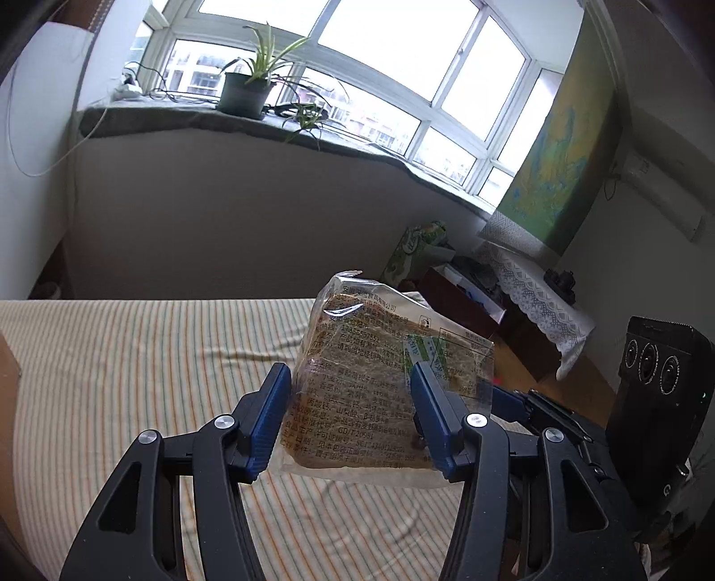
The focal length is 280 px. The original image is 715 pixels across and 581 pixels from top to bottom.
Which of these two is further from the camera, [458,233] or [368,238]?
[458,233]

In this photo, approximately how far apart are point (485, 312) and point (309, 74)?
136.9cm

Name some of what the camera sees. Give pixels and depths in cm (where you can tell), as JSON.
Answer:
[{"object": "lace-covered table", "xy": [531, 290]}, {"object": "striped bedsheet", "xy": [133, 380], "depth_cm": 19.3}]

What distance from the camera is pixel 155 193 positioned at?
1.640ft

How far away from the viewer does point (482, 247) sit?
1218 mm

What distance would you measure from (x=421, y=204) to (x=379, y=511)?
0.918m

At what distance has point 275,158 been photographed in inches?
23.58

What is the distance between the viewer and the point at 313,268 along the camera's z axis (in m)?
0.882

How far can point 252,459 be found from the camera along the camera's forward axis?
0.061 meters

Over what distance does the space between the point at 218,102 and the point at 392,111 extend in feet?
3.790

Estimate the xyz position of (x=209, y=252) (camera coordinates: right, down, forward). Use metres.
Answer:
(-0.389, -0.122, 0.672)

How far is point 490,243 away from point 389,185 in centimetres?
68.7

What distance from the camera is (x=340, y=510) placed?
18.8 centimetres

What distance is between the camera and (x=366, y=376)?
9.6 centimetres

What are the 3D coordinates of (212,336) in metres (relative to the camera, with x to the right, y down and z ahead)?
(-0.158, 0.044, 0.280)

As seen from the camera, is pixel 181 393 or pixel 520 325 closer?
pixel 181 393

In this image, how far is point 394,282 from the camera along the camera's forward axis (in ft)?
3.352

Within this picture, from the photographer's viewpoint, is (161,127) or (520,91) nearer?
(161,127)
